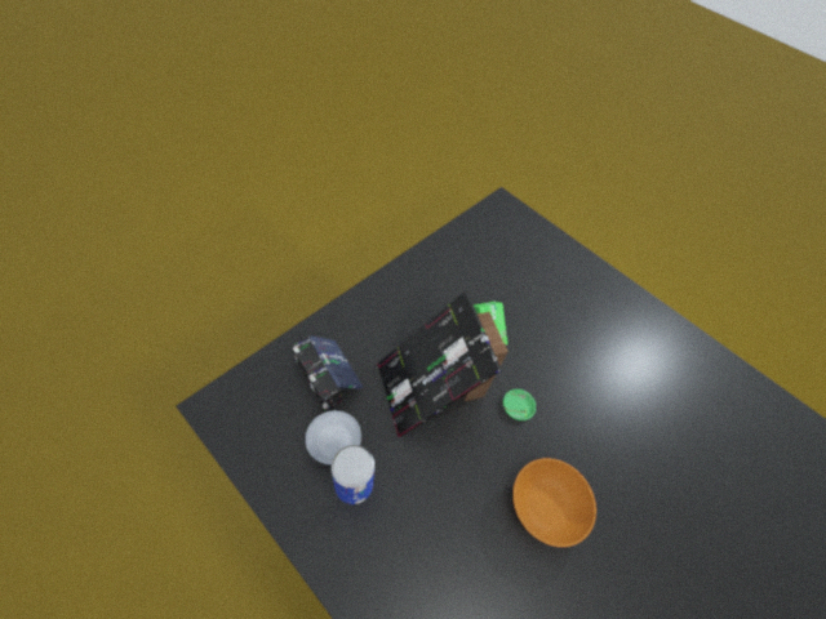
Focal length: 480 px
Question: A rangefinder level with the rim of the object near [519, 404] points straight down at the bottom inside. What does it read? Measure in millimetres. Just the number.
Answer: 8

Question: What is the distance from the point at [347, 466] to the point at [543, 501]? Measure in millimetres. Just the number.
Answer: 367

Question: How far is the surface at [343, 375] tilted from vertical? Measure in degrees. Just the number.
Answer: 39

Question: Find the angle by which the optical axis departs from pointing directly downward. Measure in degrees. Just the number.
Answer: 34

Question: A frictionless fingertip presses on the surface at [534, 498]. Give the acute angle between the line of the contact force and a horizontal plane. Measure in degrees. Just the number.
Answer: 89

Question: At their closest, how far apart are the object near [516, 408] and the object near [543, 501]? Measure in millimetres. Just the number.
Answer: 88

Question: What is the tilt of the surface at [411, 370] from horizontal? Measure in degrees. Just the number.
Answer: 53

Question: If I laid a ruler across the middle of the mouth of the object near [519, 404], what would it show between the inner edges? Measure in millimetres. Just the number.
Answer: 61

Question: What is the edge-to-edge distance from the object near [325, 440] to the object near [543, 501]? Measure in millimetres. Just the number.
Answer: 280

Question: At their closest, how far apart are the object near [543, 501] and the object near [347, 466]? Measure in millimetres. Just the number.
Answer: 242

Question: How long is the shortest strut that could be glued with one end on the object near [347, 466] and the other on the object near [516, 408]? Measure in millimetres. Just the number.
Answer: 288

